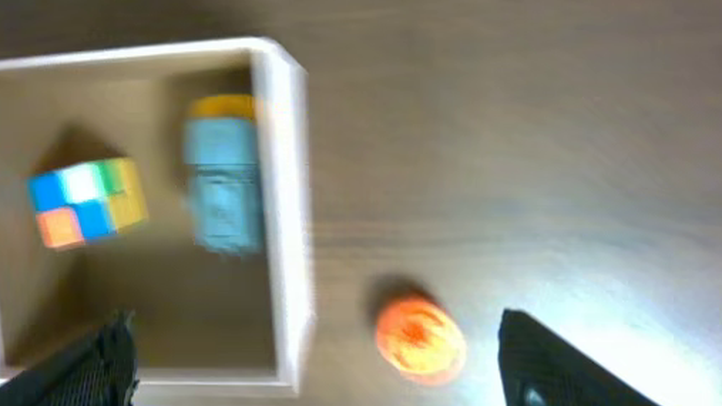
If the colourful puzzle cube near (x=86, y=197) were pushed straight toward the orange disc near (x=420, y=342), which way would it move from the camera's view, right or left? right
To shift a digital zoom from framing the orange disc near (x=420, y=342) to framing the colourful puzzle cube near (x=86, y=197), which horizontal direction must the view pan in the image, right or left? left
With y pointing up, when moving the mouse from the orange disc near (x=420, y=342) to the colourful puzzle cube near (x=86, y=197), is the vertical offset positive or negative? positive
